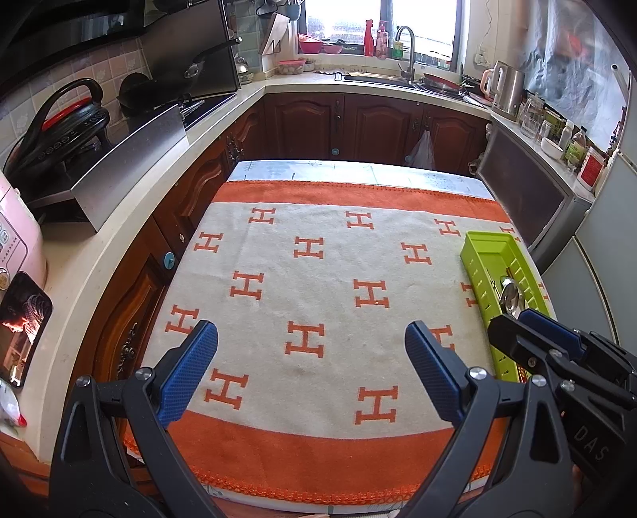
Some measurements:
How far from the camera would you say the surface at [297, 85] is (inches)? 34.4
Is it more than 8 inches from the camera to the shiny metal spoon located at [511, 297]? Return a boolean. True
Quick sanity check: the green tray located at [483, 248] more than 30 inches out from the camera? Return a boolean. False
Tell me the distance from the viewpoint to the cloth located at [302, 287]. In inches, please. 13.3
